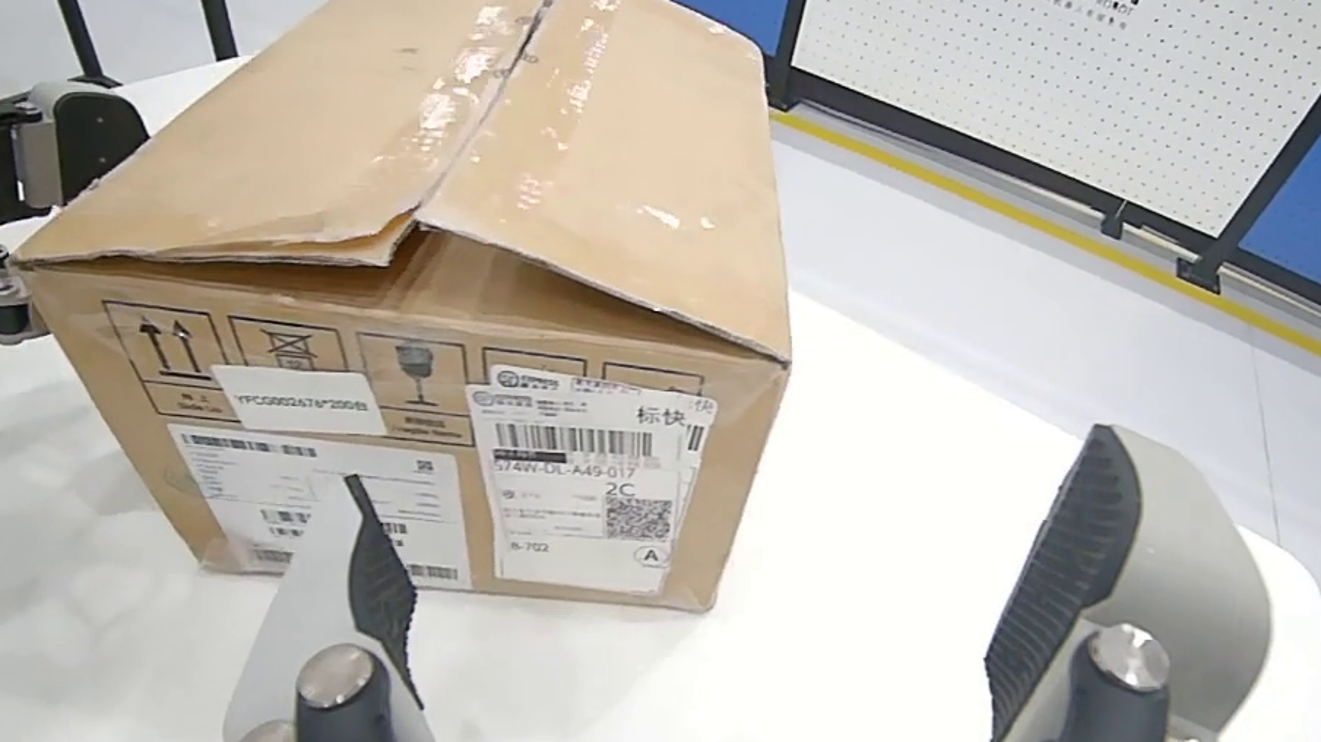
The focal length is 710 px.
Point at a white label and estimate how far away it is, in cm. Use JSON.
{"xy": [259, 484], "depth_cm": 27.6}
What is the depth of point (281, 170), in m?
0.24
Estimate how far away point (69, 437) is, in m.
0.35
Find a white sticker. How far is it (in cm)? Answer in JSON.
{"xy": [272, 398], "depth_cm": 24.4}
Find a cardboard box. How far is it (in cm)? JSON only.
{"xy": [427, 295], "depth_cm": 22.7}
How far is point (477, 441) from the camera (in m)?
0.26
